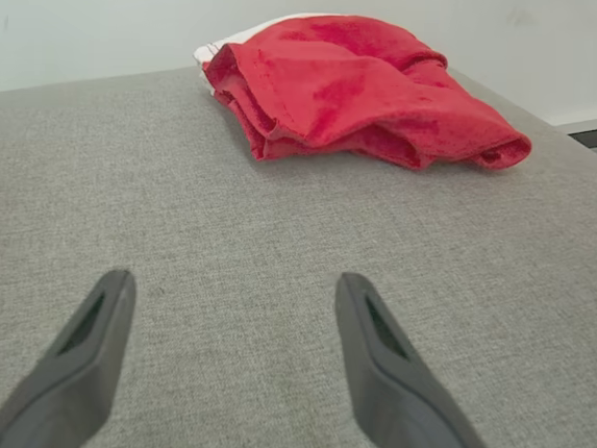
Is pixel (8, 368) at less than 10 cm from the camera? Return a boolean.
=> false
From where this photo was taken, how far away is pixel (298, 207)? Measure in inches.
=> 10.2
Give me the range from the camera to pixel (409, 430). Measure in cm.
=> 7.9
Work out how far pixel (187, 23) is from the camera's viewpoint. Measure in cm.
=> 66.3
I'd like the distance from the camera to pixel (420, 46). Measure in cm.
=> 36.0
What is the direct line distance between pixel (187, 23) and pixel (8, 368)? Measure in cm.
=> 58.2
